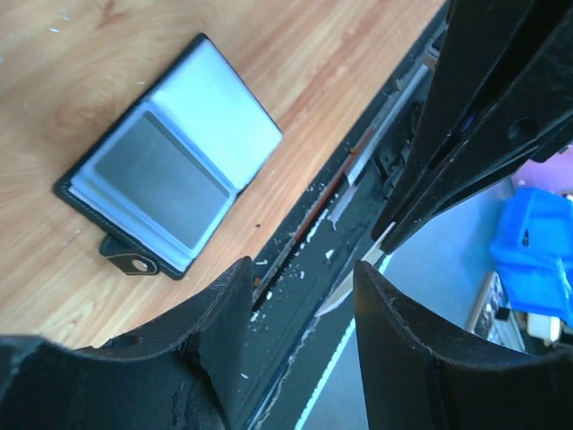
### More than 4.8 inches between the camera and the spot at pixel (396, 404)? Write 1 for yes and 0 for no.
0

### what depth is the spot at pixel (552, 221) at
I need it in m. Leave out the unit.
0.727

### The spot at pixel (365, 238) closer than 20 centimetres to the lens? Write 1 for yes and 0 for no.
0

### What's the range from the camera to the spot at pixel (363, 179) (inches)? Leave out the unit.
17.3

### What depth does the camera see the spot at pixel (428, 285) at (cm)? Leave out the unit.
54.6

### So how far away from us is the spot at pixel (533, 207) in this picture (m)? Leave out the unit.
0.725

